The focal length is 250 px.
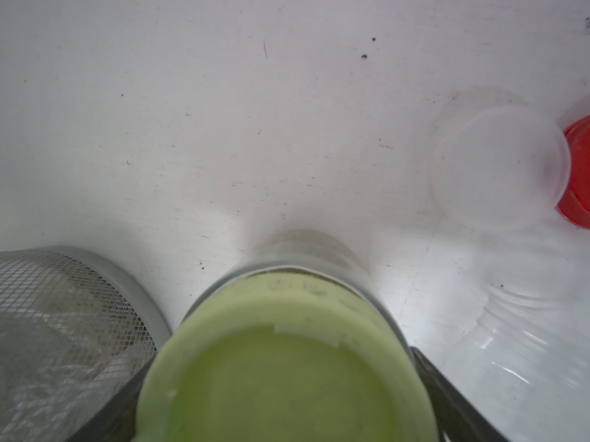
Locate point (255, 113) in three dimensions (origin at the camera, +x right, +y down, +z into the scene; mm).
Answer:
(-26, -67, 165)

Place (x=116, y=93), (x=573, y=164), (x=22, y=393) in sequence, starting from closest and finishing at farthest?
1. (x=22, y=393)
2. (x=573, y=164)
3. (x=116, y=93)

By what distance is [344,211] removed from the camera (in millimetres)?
165

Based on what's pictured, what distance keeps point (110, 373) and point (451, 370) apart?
0.684 ft

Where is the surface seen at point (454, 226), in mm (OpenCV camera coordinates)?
(101, 3, 159)

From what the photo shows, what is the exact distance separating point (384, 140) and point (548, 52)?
0.333ft

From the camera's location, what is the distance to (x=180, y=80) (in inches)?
6.60

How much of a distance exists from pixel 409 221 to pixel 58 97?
0.854ft

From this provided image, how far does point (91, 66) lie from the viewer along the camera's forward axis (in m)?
0.17

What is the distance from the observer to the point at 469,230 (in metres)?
0.16

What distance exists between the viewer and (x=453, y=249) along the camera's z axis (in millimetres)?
160

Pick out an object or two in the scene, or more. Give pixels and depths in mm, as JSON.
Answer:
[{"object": "translucent white lid", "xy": [502, 164], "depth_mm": 150}]

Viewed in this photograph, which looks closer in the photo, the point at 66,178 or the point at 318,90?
the point at 318,90

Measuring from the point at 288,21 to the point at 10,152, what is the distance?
0.22 meters

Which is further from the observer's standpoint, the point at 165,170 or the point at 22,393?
the point at 165,170

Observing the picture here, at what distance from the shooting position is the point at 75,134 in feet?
0.58

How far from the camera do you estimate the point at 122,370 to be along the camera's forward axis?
5.48 inches

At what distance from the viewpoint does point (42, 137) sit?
0.18m
